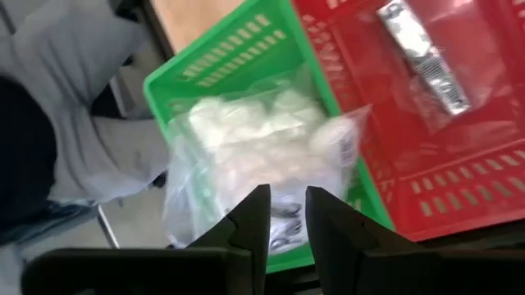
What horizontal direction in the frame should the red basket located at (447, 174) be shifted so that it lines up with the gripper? Left
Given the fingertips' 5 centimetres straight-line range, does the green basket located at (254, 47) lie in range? No
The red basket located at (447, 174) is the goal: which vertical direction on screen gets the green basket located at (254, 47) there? Down
